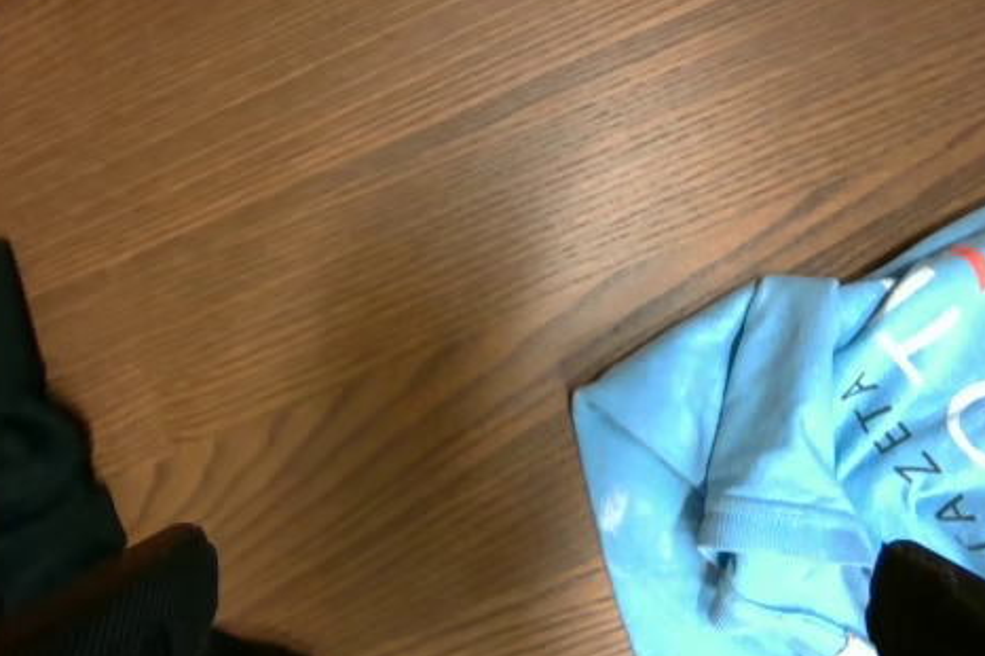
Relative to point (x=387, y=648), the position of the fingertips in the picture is higher.
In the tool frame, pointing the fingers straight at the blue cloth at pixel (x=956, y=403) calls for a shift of 18 centimeters right and 9 centimeters down.
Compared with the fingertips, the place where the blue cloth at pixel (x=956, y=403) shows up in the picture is higher.
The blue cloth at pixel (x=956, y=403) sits 27 centimeters from the gripper's fingertips.
